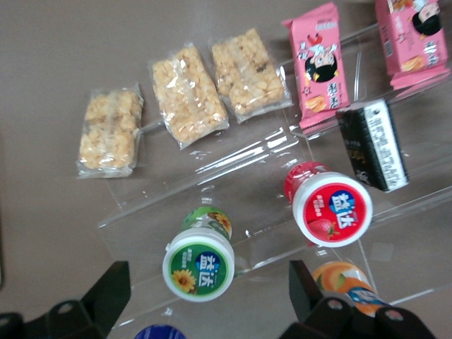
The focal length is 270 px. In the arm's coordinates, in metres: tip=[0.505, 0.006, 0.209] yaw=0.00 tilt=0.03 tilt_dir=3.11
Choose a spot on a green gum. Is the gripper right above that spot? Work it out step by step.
Green gum: pixel (199, 258)
Where the gripper would land: (227, 189)
Offset right in the image ~ -0.015 m
Offset up in the image ~ -0.019 m
Image right, in the arm's axes = (cos(yaw), sin(yaw)) = (cos(0.00), sin(0.00)) = (1.000, 0.000)
Image up, in the arm's axes = (-sin(yaw), cos(yaw)) = (0.000, 1.000)
Move = offset right * image right + offset up * image up = -0.015 * (1.000, 0.000) + (-0.019) * (0.000, 1.000) = (-0.015, -0.019) m
New position = tip + move = (0.505, 0.006) + (-0.015, -0.019) = (0.490, -0.013) m
Length of the move = sqrt((-0.015)**2 + (-0.019)**2) = 0.024 m
Lined up (within 0.02 m)? 0.024 >= 0.02, so no
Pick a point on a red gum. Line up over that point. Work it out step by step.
Red gum: pixel (326, 205)
Where the gripper would land: (227, 189)
Offset right in the image ~ 0.079 m
Offset up in the image ~ 0.020 m (as if seen from straight overhead; perspective puts the point's pixel below the landing spot)
Image right, in the arm's axes = (cos(yaw), sin(yaw)) = (cos(0.00), sin(0.00)) = (1.000, 0.000)
Image up, in the arm's axes = (-sin(yaw), cos(yaw)) = (0.000, 1.000)
Move = offset right * image right + offset up * image up = 0.079 * (1.000, 0.000) + 0.020 * (0.000, 1.000) = (0.079, 0.020) m
New position = tip + move = (0.505, 0.006) + (0.079, 0.020) = (0.584, 0.026) m
Length of the move = sqrt(0.079**2 + 0.020**2) = 0.081 m
Lined up already (within 0.02 m)? 0.081 >= 0.02, so no
